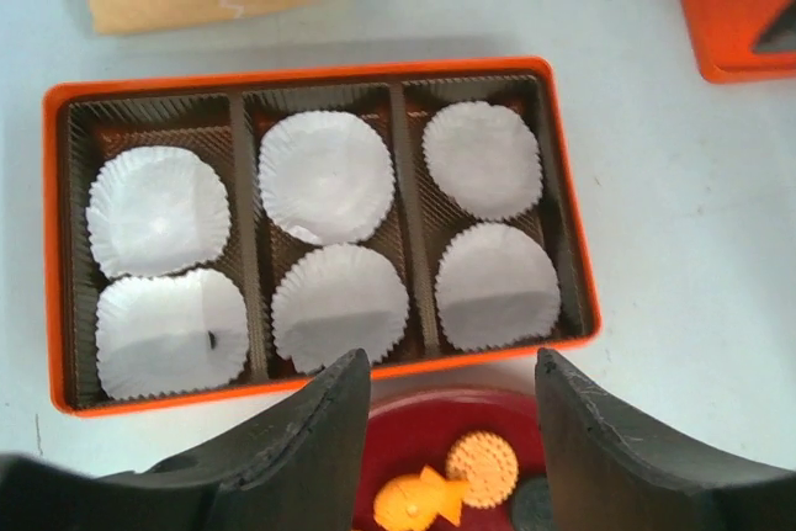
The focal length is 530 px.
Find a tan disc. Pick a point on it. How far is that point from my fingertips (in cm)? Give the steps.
Where the fingertips would meet: at (452, 361), depth ≈ 14.9 cm
Tan disc: at (483, 465), depth ≈ 35.1 cm
Ahead = object depth - fingertip depth = 35.1 - 14.9 = 20.2 cm
Right of the fingertips ≈ 1.9 cm
Down from the fingertips ≈ 9.3 cm
Total distance = √(ahead² + right² + down²) = √(20.2² + 1.9² + 9.3²) = 22.3 cm
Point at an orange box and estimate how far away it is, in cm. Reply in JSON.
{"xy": [327, 75], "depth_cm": 35.1}
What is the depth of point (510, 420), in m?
0.367
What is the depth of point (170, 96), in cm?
34.0
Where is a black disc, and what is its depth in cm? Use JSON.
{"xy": [531, 511], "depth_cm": 34.8}
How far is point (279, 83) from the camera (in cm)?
34.7
